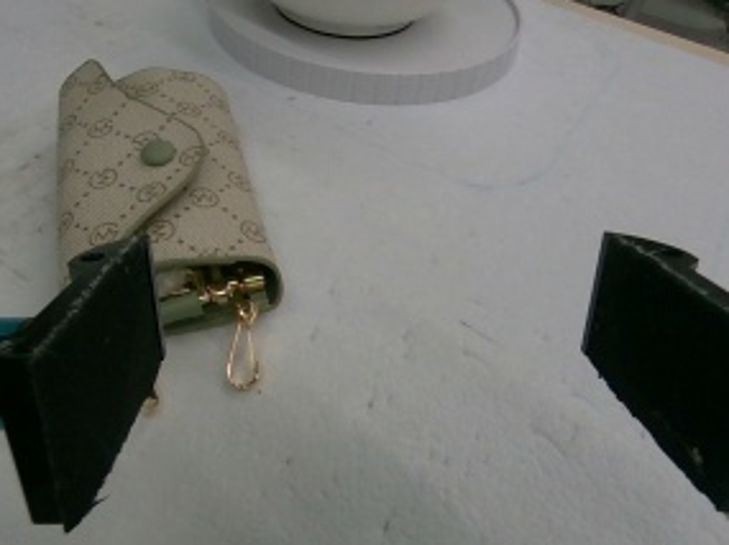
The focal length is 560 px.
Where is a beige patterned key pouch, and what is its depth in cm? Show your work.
Position in the image: (154, 180)
Edges: (60, 223), (262, 223)
Apparent span = 262 - 60 = 202 px
Real span: about 5.7 cm
Distance from the camera = focal length * real span / apparent span = 560 * 5.7 / 202 = 15.8 cm
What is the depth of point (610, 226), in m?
0.212
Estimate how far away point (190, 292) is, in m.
0.154
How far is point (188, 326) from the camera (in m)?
0.165
